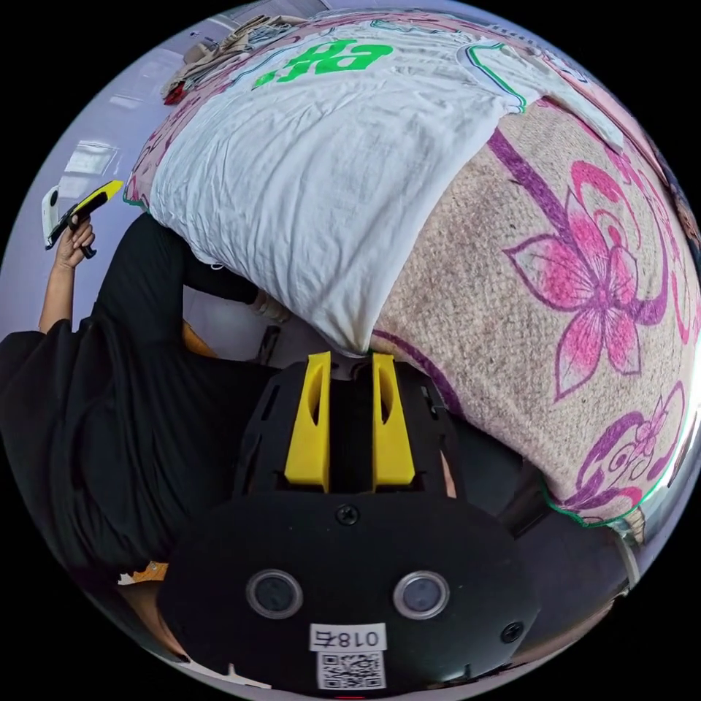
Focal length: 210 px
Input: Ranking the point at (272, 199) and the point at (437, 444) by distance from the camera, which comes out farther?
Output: The point at (272, 199)
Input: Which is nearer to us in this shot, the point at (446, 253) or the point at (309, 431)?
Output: The point at (309, 431)
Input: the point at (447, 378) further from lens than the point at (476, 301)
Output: Yep
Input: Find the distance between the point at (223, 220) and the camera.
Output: ~162 mm
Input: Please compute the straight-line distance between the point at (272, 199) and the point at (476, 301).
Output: ~168 mm
